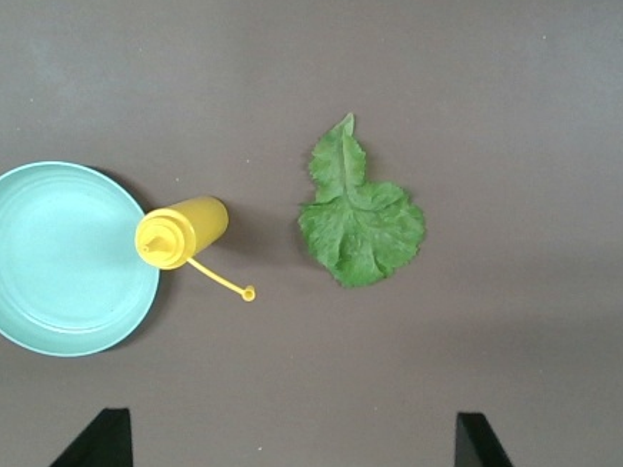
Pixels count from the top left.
(1) how much do we translate the arm in the plane normal to the approach direction to target the green lettuce leaf
Roughly is fine.
Solution: Right: 0.04 meters / up: 0.01 meters
(2) What tool-frame translation puts the tip on the yellow squeeze bottle? Roughly is fine.
Solution: Left: 0.11 meters / up: 0.02 meters / forward: 0.25 meters
(3) fingertips to the green lettuce leaf, forward component along the approach axis only? Roughly is fine.
Solution: 0.40 meters
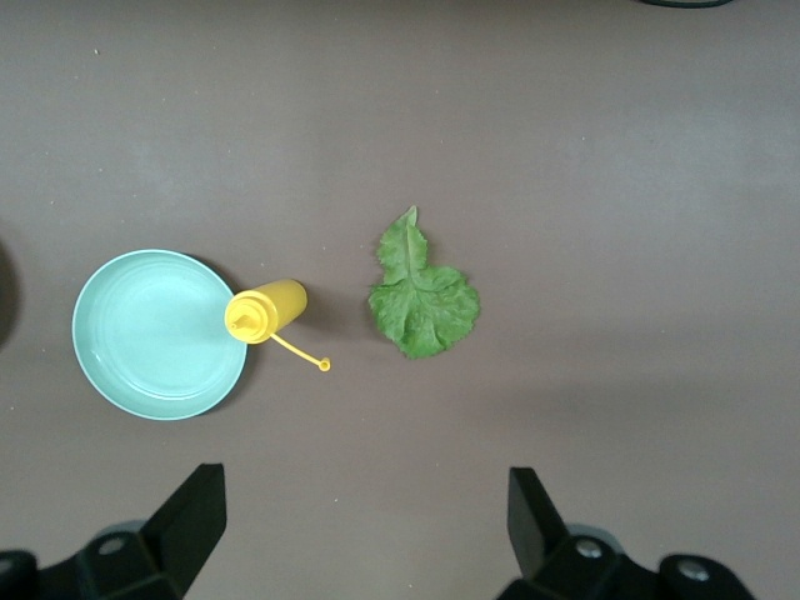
(4) how much do we translate the arm in the plane normal to the approach direction to target the yellow squeeze bottle
Roughly is fine.
Solution: Left: 0.11 meters / up: 0.02 meters
(5) What tool-frame translation puts the tip on the green lettuce leaf? Roughly is fine.
Solution: Right: 0.04 meters / up: 0.01 meters / forward: 0.40 meters
(6) fingertips to the yellow squeeze bottle, forward component along the approach axis only? Roughly is fine.
Solution: 0.25 meters
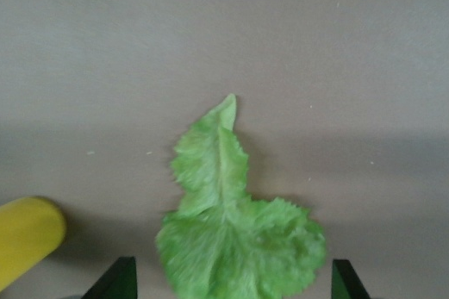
(7) fingertips to the leaf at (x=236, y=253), forward component along the approach axis only? Roughly is fine.
Solution: 0.08 meters
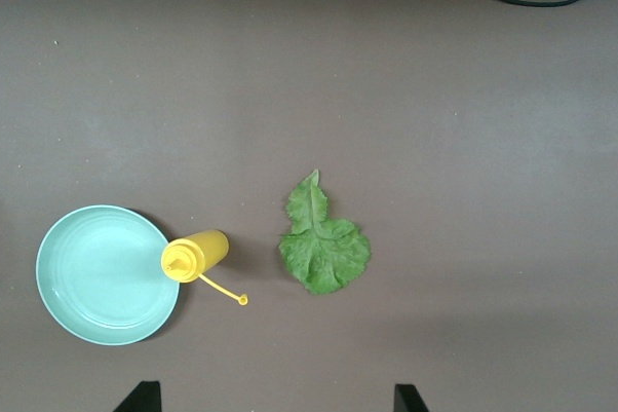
(8) fingertips to the green lettuce leaf, forward component along the approach axis only? Roughly is fine.
Solution: 0.40 meters
